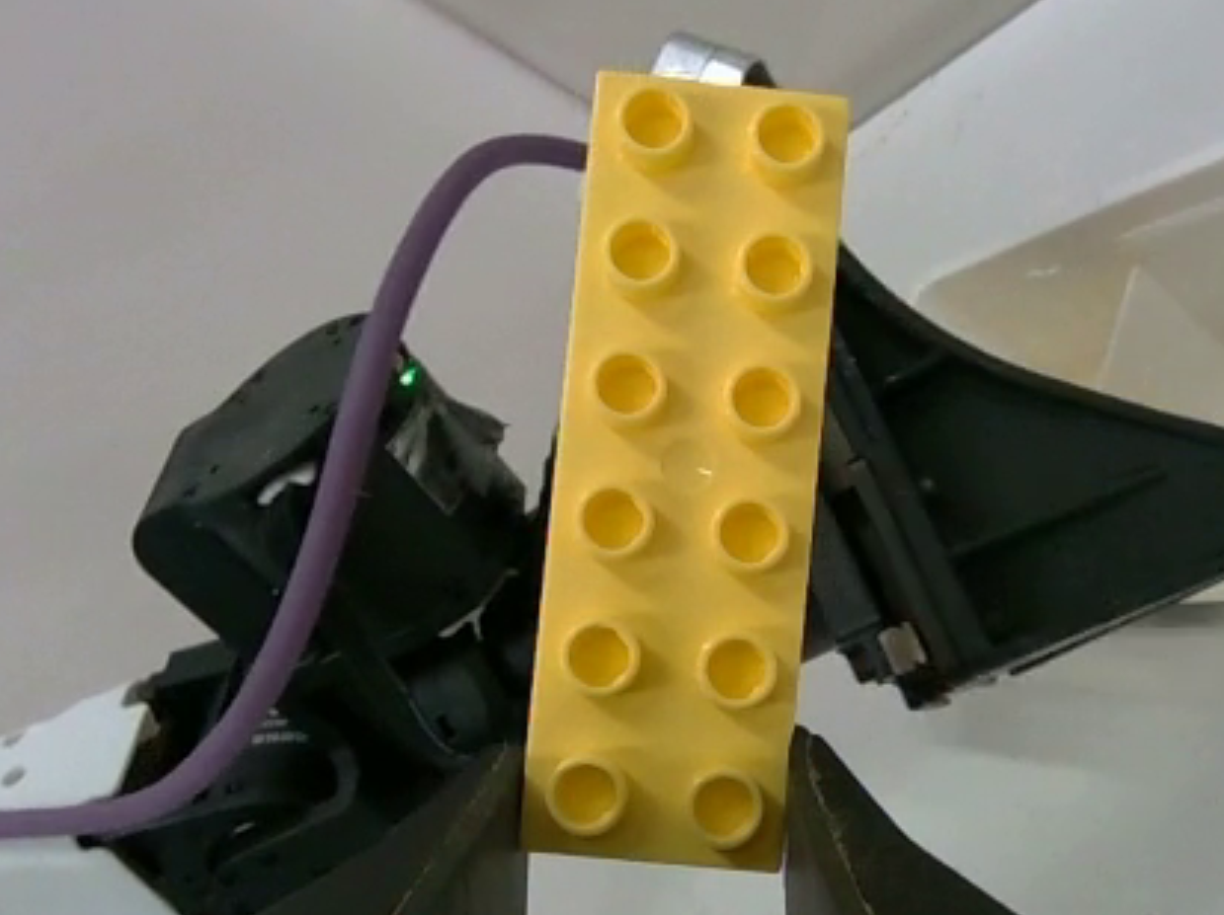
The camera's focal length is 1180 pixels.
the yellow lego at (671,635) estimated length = 8.8 centimeters.
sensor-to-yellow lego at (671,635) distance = 13.1 centimeters.
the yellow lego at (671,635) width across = 2.9 centimeters.
